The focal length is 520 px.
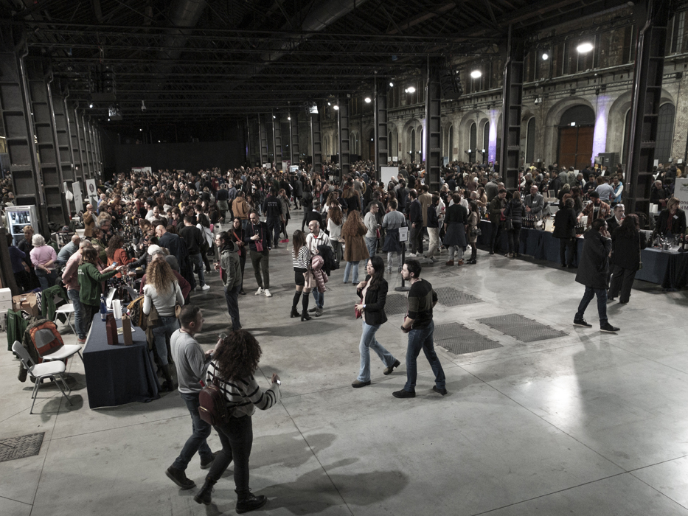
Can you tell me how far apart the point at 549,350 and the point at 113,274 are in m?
6.59

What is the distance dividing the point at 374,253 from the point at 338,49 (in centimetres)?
1313

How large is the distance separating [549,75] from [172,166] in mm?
37693

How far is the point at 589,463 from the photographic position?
15.9 feet

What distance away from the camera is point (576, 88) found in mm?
29834

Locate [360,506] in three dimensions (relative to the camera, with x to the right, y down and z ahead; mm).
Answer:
(128, 2019, 4230)

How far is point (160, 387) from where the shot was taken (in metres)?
6.32

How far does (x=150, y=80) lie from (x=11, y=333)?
2458cm

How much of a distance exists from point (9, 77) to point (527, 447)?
46.8 ft

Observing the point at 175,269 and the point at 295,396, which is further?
the point at 175,269

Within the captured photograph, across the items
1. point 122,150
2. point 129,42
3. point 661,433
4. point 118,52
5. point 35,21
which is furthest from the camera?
point 122,150

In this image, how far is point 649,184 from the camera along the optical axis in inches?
549

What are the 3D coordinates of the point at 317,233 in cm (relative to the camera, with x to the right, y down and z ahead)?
(-47, -42, 900)

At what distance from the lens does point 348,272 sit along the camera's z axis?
11.6 meters

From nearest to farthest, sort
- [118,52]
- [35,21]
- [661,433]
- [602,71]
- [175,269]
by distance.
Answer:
[661,433] → [175,269] → [35,21] → [118,52] → [602,71]

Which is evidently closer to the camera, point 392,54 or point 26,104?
point 26,104

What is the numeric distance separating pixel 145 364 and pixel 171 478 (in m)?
1.99

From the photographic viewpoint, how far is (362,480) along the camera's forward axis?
456cm

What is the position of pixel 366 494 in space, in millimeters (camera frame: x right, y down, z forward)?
(182, 1988, 4380)

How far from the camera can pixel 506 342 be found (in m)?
7.92

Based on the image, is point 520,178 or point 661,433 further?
point 520,178

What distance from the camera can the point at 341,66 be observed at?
71.9 ft

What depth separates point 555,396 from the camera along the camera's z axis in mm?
6151
